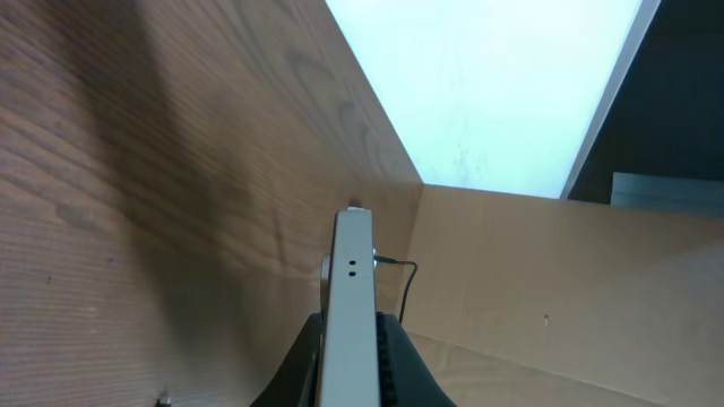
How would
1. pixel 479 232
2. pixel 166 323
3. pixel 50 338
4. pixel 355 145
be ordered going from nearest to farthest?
pixel 50 338
pixel 166 323
pixel 355 145
pixel 479 232

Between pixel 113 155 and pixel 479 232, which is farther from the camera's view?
pixel 479 232

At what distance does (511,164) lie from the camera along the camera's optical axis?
2.708 feet

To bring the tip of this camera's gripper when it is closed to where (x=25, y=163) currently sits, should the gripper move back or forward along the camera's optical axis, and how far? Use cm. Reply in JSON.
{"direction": "forward", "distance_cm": 12.1}

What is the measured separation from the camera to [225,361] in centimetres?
40.5

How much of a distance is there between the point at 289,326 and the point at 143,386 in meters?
0.22

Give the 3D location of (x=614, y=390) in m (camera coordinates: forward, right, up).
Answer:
(0.760, 0.523, -0.391)

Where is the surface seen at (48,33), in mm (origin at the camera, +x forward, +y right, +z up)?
(218, -189, 102)

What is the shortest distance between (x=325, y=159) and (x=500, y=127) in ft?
1.18

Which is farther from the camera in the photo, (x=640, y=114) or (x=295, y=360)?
(x=640, y=114)

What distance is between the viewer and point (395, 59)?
571 millimetres

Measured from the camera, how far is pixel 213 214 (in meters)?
0.36

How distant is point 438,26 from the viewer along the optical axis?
48.6 cm

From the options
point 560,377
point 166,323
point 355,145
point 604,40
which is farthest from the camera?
point 560,377

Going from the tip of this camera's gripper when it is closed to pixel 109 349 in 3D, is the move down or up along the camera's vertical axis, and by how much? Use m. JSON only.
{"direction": "down", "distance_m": 0.079}

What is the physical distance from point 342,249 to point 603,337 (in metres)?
0.92

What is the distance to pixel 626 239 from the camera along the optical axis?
83.4 centimetres

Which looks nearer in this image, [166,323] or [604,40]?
[166,323]

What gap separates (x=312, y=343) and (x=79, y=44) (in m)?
0.27

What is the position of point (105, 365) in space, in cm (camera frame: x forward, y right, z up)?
(27.9, -19.9, -12.5)

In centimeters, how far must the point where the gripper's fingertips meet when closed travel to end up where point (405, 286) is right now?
93.4

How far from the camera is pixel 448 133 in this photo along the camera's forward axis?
0.76 m

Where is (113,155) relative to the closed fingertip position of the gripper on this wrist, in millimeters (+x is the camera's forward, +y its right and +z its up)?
(167, -180, 68)

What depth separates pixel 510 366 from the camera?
84.7cm

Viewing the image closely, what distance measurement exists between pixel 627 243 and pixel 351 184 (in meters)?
0.66

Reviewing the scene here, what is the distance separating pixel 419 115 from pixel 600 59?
31.9cm

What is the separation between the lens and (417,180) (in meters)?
1.03
